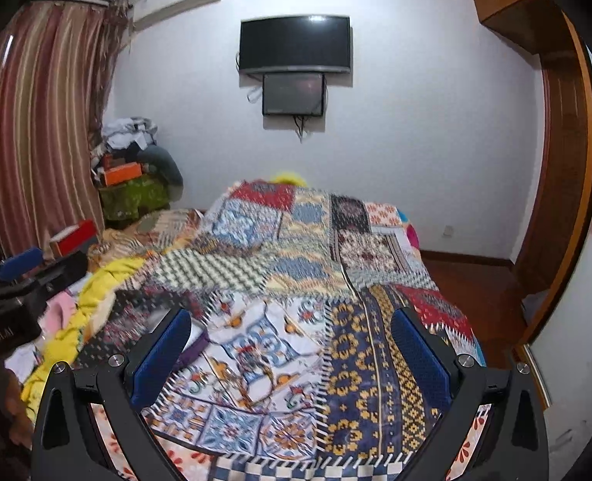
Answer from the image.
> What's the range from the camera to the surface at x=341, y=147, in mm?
I'd estimate 1480 millimeters.
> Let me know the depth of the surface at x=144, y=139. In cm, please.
Its depth is about 136.5 centimeters.
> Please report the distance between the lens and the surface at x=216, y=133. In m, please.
Its depth is about 1.543 meters.
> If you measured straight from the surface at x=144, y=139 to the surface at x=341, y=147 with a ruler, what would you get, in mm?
roughly 1403 millimeters
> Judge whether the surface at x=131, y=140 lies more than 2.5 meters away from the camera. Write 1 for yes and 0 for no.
0
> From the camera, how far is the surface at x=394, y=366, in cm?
About 23.8 centimeters from the camera.
